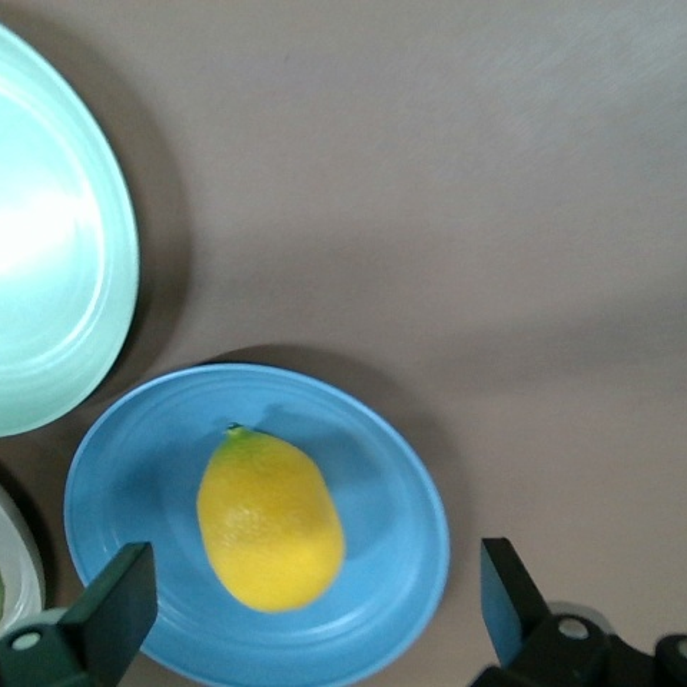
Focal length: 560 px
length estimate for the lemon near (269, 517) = 86 millimeters
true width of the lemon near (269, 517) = 60 millimeters
